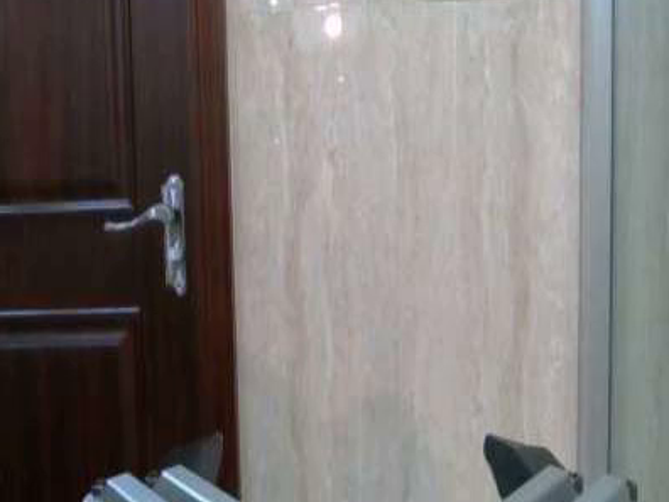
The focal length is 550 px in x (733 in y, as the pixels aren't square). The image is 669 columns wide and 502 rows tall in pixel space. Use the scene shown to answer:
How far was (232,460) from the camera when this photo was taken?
0.822m

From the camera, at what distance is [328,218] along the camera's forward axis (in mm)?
817

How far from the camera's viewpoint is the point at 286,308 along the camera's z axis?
82.6 centimetres

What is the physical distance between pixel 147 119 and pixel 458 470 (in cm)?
65.5

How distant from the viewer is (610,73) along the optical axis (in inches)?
29.79

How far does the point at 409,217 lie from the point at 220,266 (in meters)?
0.282

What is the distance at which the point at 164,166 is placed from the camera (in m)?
0.925

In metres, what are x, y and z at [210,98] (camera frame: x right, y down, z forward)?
(-0.179, -0.165, 0.799)

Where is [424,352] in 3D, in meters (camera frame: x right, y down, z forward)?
(0.135, 0.113, 0.816)

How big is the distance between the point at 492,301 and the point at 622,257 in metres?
0.179

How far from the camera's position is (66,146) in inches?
36.66

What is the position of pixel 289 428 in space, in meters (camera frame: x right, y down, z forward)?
(-0.067, 0.203, 0.834)

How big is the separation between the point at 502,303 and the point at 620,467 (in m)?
0.235

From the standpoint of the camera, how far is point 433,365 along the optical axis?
815 millimetres

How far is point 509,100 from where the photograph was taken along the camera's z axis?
796 millimetres

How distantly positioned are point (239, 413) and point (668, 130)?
68.1cm

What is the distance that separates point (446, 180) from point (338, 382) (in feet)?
0.905

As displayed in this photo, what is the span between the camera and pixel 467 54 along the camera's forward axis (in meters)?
0.797
